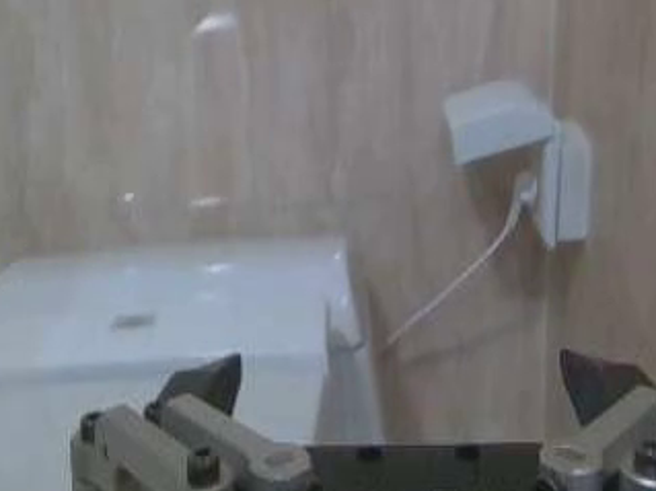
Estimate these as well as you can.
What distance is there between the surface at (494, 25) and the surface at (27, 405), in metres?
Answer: 0.608m
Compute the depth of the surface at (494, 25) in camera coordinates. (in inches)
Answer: 32.6in
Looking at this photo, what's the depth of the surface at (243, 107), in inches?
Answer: 34.2in
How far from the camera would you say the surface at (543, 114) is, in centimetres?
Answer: 71.6cm
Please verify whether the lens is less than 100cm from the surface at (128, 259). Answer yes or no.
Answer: yes
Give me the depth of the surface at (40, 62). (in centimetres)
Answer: 86.6cm
